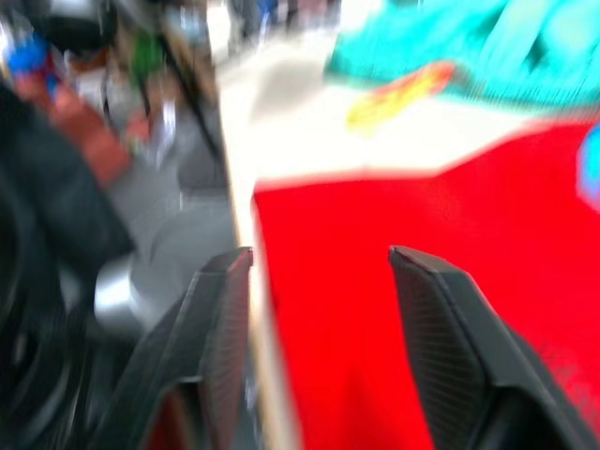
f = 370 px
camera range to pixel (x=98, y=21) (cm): 28.8
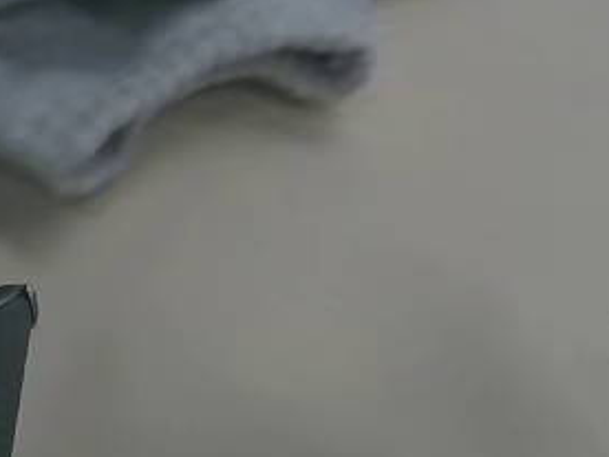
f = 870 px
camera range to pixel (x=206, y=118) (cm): 16.1
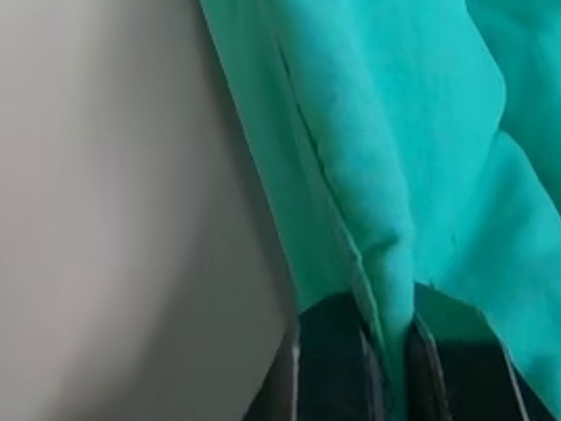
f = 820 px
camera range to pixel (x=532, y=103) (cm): 12.5
